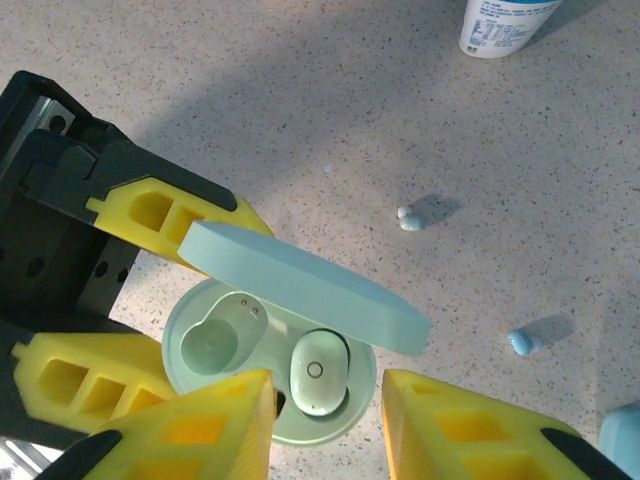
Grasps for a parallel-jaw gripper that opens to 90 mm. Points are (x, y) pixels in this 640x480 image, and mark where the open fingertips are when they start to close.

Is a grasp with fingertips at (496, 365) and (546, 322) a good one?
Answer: Yes

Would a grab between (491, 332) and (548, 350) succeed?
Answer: No

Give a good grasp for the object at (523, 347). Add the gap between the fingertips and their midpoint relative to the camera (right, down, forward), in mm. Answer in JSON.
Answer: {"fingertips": [[518, 366], [521, 318]], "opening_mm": 41, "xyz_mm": [171, 85, 335]}

